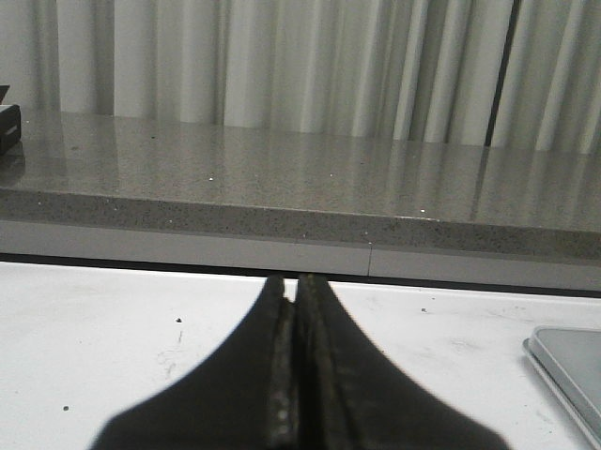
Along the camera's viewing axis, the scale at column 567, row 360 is 0.412 m out.
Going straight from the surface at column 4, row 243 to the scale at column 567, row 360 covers 0.643 m.
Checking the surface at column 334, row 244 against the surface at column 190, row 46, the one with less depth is the surface at column 334, row 244.
